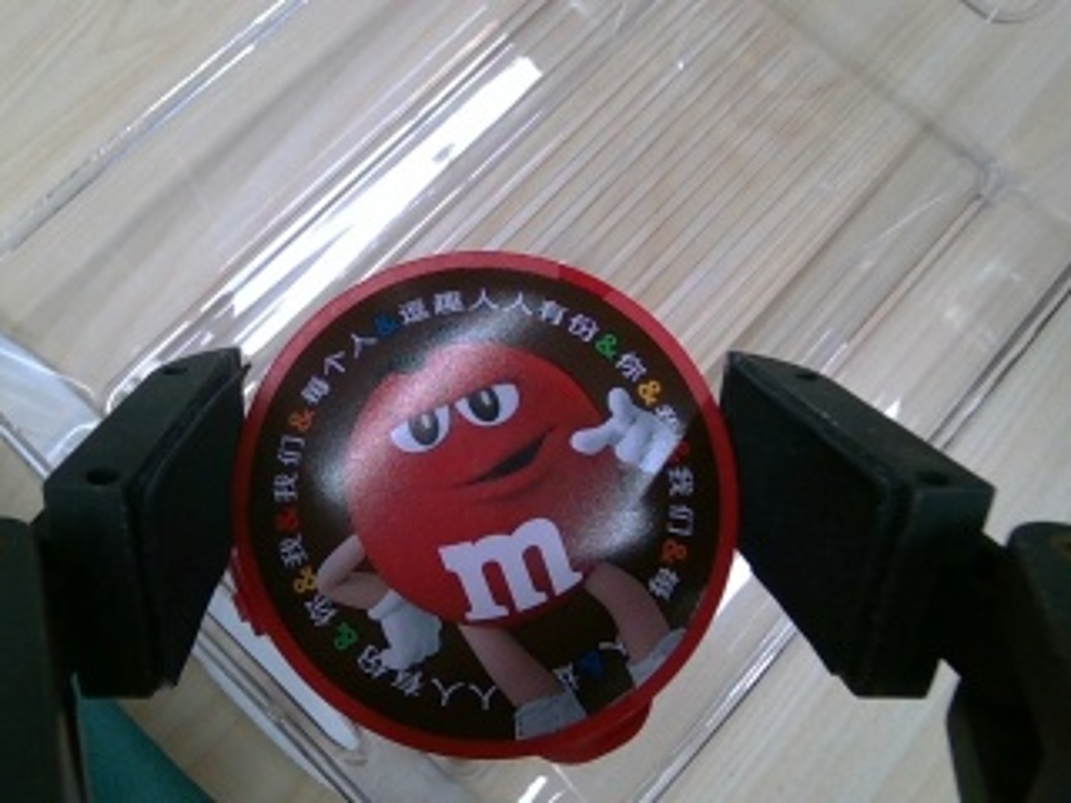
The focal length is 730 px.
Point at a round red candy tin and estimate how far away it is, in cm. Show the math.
Location: (486, 473)
Opposite edges: (485, 252), (485, 757)
Size in pixels = 757 - 252 = 505 px
Physical size ≈ 5.8 cm
Depth = focal length * physical size / size in pixels = 730 * 5.8 / 505 = 8.4 cm
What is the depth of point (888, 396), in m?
0.22
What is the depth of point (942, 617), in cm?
7.1
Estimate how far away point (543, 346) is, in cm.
8.5
